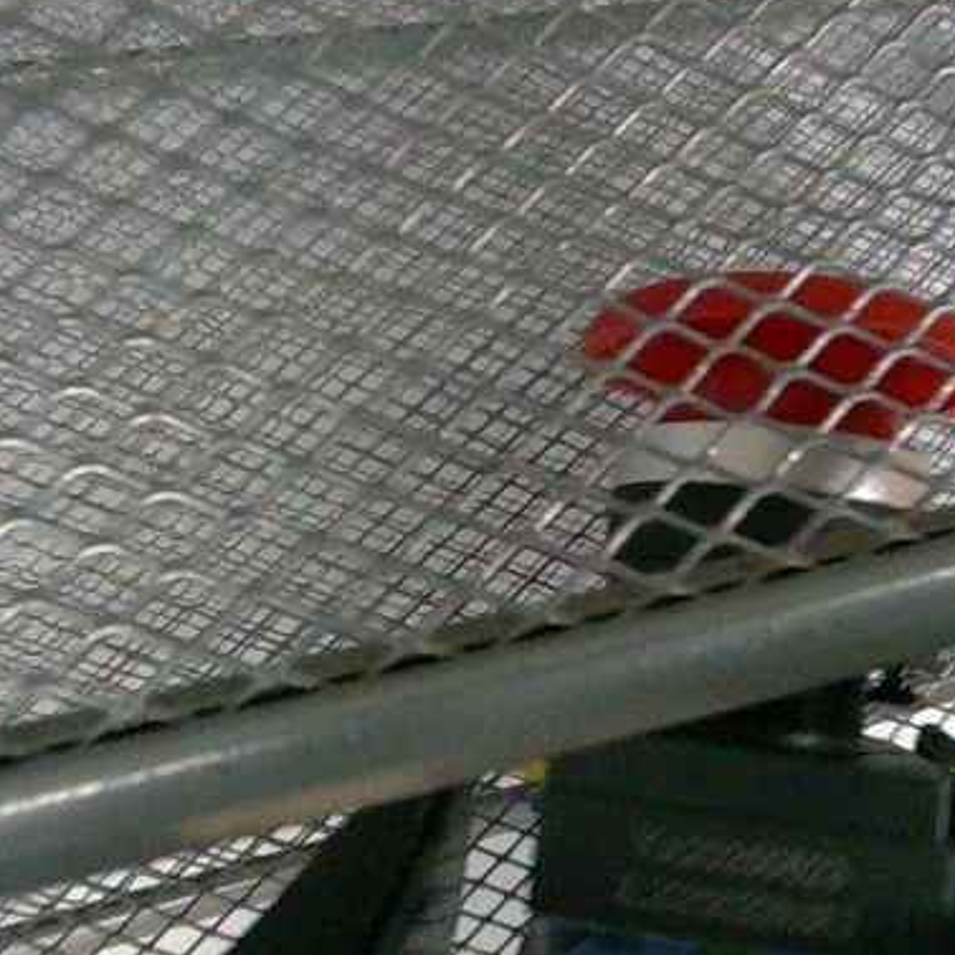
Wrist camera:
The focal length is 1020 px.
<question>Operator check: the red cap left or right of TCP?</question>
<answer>Right.</answer>
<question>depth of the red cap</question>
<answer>Approx. 3.8 inches.</answer>
